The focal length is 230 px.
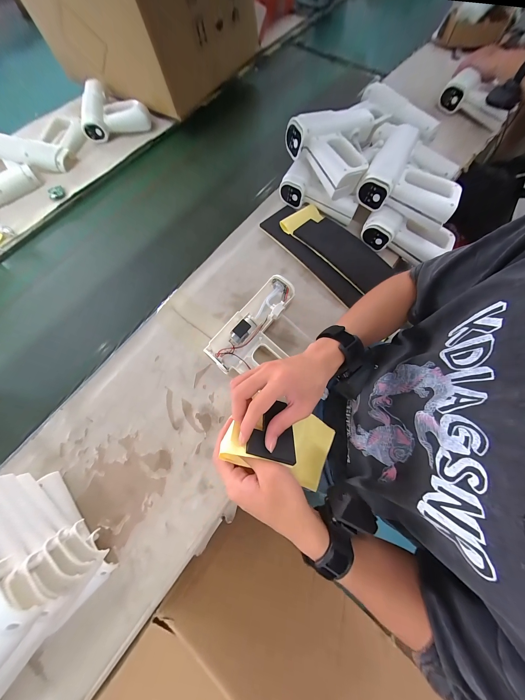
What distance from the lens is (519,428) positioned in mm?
177

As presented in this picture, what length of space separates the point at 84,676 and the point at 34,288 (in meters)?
0.736

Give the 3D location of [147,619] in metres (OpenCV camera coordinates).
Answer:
(-0.168, 0.393, 0.338)

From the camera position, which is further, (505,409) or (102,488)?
(102,488)

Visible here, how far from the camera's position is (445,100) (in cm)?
64.4

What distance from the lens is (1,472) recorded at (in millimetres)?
382

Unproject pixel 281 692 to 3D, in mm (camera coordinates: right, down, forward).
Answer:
(28, 502, 339)

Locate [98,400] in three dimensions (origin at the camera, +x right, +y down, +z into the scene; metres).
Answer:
(-0.302, 0.093, 0.425)

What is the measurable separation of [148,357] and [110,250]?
1.038ft

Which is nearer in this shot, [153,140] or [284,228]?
[284,228]

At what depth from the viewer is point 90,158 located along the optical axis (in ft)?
2.078

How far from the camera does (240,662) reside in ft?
1.123

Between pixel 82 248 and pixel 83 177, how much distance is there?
0.731ft

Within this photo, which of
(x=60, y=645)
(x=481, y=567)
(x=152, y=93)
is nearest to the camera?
(x=481, y=567)

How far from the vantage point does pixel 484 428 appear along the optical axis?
0.200 metres

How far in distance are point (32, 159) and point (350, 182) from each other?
80.5 centimetres

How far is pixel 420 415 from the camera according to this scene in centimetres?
27.1

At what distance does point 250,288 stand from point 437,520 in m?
0.444

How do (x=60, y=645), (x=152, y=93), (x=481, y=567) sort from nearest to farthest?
1. (x=481, y=567)
2. (x=60, y=645)
3. (x=152, y=93)

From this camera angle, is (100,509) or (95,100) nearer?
(100,509)

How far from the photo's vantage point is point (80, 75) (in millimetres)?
718

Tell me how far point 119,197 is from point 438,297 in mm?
720

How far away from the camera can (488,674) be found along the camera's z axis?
0.191 m
